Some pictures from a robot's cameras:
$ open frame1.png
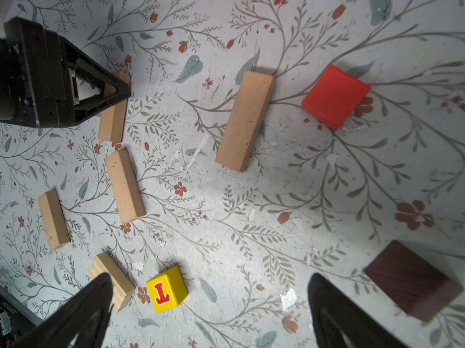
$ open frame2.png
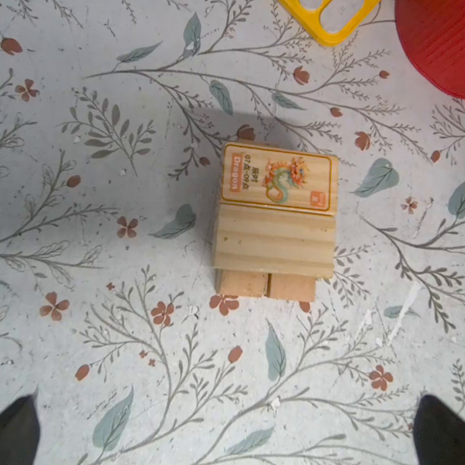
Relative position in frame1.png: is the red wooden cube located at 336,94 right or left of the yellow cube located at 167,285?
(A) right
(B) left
(A)
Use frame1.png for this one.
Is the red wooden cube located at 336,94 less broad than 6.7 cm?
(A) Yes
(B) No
(A)
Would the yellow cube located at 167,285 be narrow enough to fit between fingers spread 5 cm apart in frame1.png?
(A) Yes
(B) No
(A)
